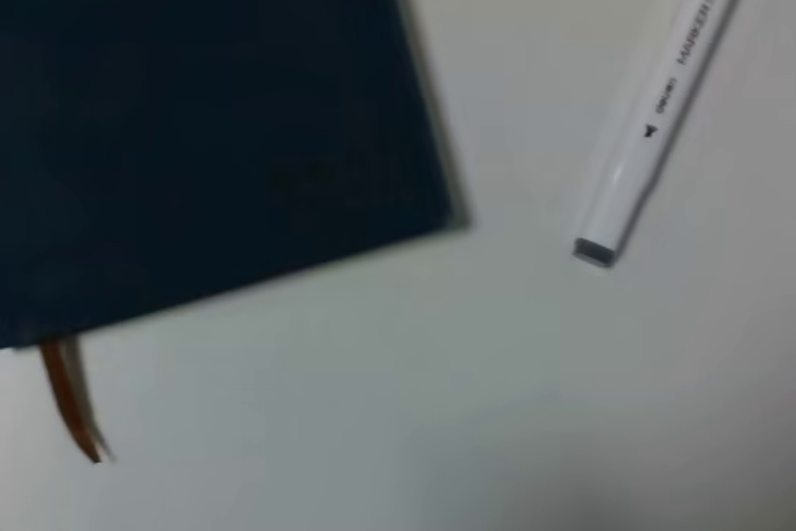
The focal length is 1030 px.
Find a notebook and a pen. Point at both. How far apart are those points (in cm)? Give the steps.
Notebook: pixel (161, 115), depth: about 33.3 cm
Pen: pixel (659, 96), depth: about 35.8 cm
Difference across the image: about 16.7 cm
Depth difference = 35.8 - 33.3 = 2.5 cm
Distance = sqrt(difference across the image^2 + depth difference^2) = sqrt(16.7^2 + 2.5^2) = 16.9 cm
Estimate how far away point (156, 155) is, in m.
0.333
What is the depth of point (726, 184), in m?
0.358
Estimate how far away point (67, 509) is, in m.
0.351
